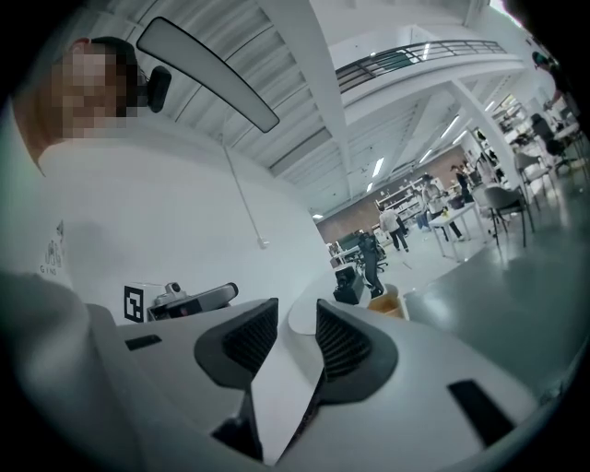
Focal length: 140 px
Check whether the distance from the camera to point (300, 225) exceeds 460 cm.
No.
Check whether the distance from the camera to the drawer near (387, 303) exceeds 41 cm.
Yes.
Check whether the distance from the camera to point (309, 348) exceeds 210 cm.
No.
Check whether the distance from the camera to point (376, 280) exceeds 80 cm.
Yes.
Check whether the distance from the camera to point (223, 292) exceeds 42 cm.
No.
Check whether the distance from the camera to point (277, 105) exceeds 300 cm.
No.
